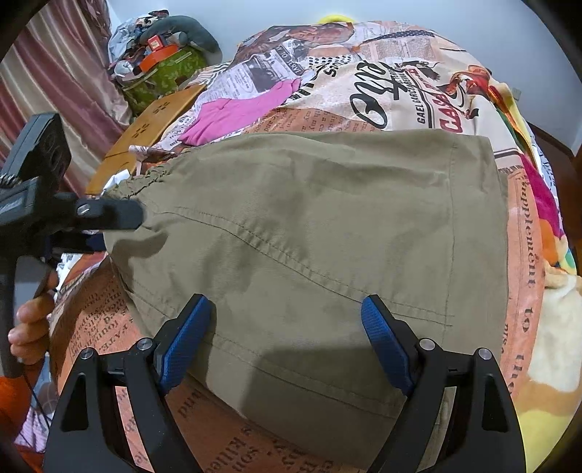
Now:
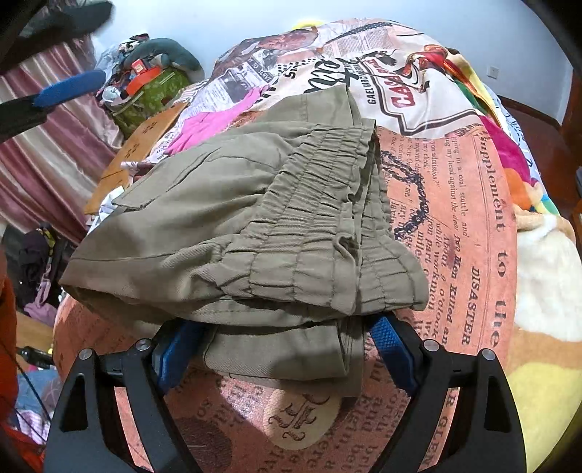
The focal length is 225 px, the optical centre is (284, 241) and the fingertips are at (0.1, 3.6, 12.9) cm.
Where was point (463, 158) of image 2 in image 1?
[505, 202]
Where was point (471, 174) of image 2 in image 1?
[511, 222]
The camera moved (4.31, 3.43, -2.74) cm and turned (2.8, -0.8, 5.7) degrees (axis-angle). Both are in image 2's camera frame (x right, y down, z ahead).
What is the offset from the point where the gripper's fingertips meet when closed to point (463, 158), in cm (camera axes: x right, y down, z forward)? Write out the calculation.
Match in image 1: (505, 202)
Lens distortion: too large to triangulate
Estimated depth ~ 19.0 cm
Right of the camera ~ 21.3 cm
Down from the camera ~ -9.9 cm
Offset = (right, down, depth) - fingertips = (21.3, -9.9, 19.0) - (0.1, 3.6, 12.9) = (21.2, -13.5, 6.1) cm
Between the fingers? no
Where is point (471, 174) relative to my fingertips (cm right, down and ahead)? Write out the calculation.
Match in image 1: (511, 222)
Lens distortion: too large to triangulate
Estimated depth ~ 17.5 cm
Right of the camera ~ 20.7 cm
Down from the camera ~ -7.4 cm
Offset = (right, down, depth) - fingertips = (20.7, -7.4, 17.5) - (0.1, 3.6, 12.9) = (20.6, -11.0, 4.6) cm
Between the fingers? no
